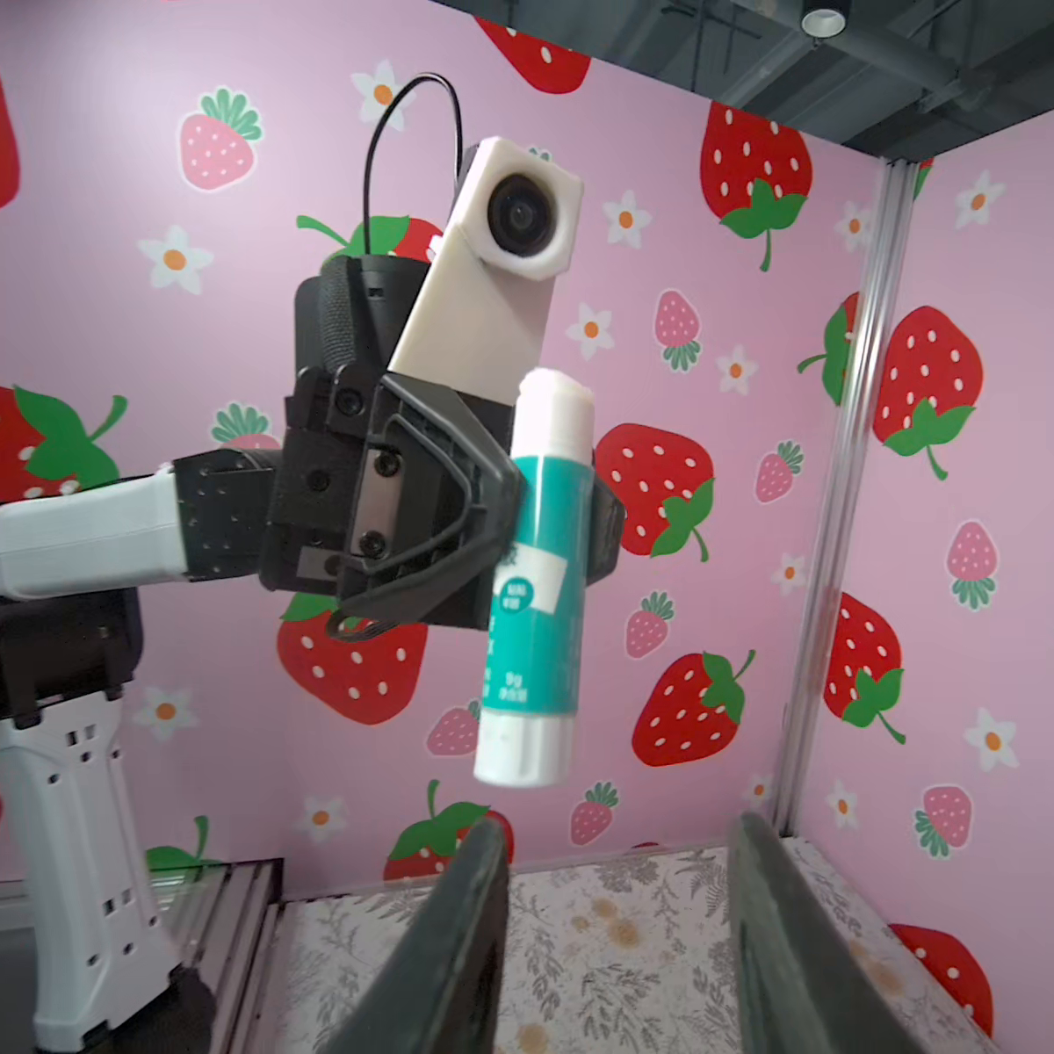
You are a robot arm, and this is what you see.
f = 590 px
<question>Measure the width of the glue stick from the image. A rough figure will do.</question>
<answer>about 22 millimetres</answer>
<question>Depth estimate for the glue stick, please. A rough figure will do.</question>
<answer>about 138 millimetres</answer>
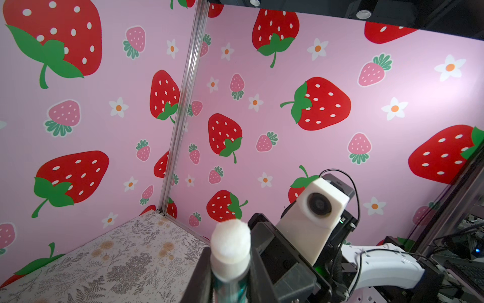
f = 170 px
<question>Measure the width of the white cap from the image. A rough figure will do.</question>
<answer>about 15 millimetres</answer>
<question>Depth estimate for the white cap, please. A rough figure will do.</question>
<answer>about 65 millimetres</answer>
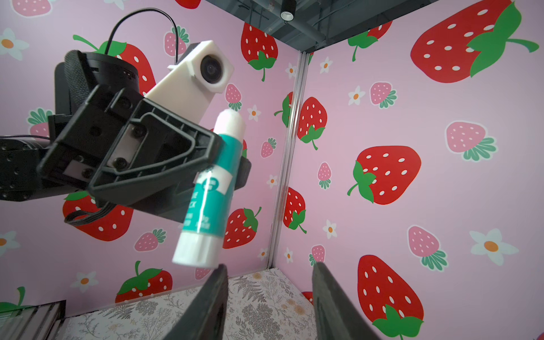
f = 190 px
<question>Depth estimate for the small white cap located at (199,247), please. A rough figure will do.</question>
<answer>about 88 millimetres</answer>
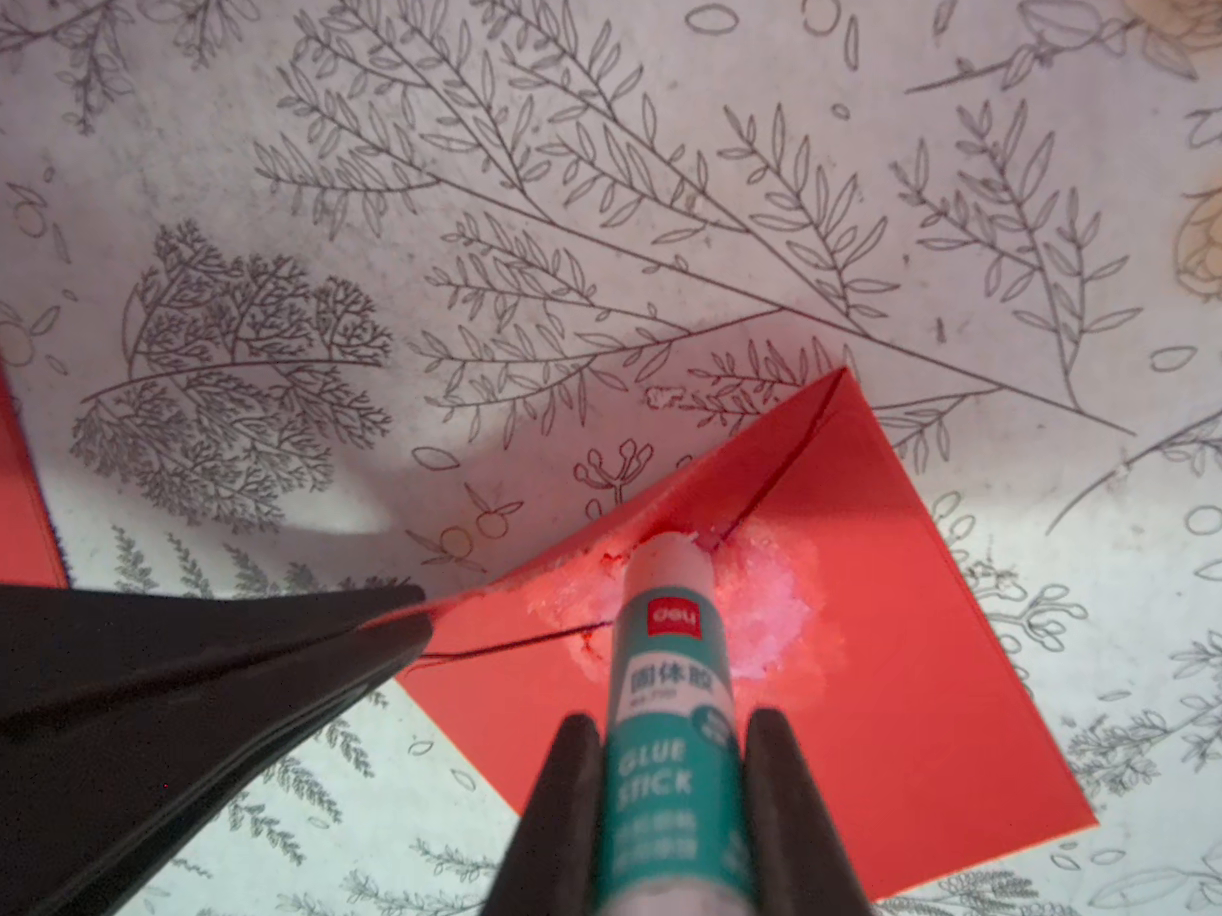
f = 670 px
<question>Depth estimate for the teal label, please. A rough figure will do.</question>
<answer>about 68 millimetres</answer>
